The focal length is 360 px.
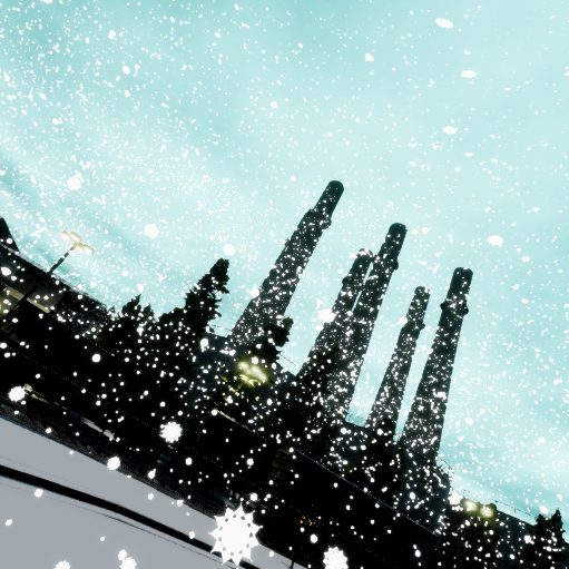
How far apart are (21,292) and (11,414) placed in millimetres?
16241

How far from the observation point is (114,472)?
14.5 m

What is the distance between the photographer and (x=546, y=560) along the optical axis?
126ft

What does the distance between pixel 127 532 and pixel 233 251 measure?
29.6 feet

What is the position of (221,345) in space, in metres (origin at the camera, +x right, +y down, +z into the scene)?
(-7.19, 6.92, 39.49)

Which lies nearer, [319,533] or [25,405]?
[25,405]

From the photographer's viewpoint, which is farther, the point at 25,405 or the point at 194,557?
the point at 25,405

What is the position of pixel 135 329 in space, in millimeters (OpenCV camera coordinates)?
(-18049, 5472, 42059)

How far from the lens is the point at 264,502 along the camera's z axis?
22.0 meters

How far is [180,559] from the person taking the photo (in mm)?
9884

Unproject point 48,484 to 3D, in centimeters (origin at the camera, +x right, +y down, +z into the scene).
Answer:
(-606, 515, 892)

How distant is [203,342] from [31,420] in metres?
14.2

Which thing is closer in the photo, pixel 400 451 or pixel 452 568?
pixel 452 568

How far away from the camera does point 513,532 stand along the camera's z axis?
153 ft

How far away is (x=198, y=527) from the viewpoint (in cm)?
1379

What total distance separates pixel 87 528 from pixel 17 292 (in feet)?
80.8

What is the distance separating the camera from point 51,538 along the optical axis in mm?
6636

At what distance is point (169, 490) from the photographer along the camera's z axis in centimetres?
1776

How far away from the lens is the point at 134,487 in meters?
14.0

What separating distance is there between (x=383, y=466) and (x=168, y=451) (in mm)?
24883

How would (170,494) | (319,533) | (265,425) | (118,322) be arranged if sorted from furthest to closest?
(265,425) → (118,322) → (319,533) → (170,494)

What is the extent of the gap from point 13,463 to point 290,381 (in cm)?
3237

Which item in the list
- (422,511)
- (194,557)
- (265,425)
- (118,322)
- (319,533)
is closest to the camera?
(194,557)
